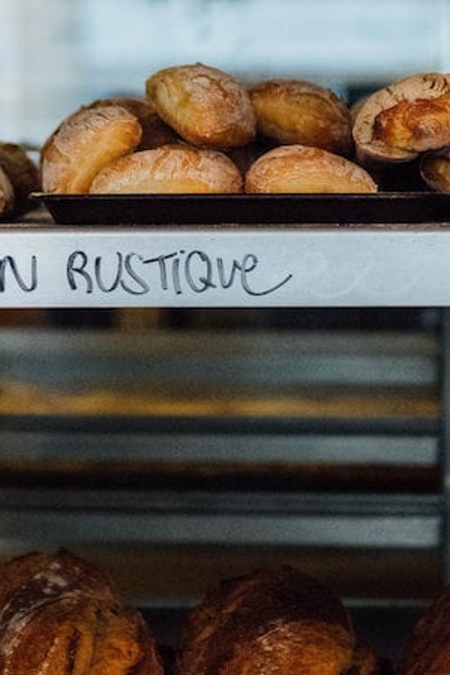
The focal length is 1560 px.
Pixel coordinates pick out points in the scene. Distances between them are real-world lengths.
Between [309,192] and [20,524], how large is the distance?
1.12 meters

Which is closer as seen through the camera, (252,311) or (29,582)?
(29,582)

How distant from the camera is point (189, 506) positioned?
2130 millimetres

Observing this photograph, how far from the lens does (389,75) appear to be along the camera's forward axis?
7.36 feet

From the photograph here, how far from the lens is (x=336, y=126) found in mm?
1393

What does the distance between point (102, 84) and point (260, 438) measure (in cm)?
58

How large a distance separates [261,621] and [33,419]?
34.2 inches

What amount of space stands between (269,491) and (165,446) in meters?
0.17

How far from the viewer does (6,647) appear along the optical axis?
133 cm

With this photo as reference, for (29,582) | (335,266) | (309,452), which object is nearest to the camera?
(335,266)

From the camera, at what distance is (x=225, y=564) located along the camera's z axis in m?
2.41

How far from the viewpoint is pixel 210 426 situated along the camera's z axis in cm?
216

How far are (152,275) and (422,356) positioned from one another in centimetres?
116

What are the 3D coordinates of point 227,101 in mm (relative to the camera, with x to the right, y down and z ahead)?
(2, -206, 1350)

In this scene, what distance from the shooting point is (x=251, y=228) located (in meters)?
1.12

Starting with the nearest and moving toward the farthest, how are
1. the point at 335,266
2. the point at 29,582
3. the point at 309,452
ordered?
the point at 335,266
the point at 29,582
the point at 309,452

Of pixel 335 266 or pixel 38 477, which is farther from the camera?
pixel 38 477

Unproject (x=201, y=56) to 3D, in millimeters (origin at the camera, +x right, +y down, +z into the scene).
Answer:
(-33, -408, 2238)

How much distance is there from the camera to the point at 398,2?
222cm

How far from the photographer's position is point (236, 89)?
1374 mm

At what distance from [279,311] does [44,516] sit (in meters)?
0.44

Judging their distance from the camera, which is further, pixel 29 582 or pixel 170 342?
pixel 170 342

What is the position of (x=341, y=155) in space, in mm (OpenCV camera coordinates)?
(104, -162, 1387)
